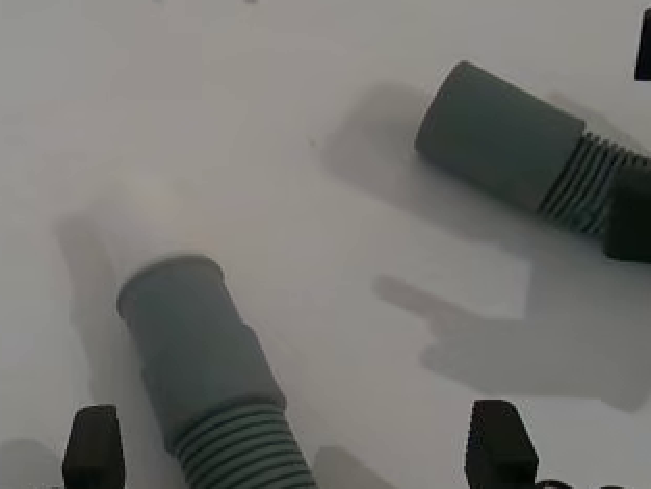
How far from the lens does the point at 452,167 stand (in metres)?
0.21

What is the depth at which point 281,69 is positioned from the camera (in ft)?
0.74

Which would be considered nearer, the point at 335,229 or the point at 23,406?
the point at 23,406

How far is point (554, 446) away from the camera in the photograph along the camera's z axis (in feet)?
0.60

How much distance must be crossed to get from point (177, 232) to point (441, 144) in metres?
0.07

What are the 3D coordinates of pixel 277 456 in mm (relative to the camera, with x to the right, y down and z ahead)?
(-9, 38, 144)

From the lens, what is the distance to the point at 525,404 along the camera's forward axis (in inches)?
7.33

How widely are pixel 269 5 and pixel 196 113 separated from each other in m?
0.05

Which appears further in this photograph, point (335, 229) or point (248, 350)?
point (335, 229)

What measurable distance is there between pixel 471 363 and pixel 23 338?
9.8cm

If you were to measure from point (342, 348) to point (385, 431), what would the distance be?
21 millimetres

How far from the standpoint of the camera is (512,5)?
0.28 m

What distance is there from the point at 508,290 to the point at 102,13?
0.12 m

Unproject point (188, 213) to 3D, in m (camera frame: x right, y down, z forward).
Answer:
(-0.031, -0.007, 0.186)

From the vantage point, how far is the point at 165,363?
0.14 meters

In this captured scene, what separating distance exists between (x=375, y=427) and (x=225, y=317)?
42 mm

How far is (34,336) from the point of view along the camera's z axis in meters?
0.16

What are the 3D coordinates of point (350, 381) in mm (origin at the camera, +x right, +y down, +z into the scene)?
(5, 29, 174)

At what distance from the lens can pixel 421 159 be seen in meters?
0.22

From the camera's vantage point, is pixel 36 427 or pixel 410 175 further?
pixel 410 175

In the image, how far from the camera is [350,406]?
0.17m
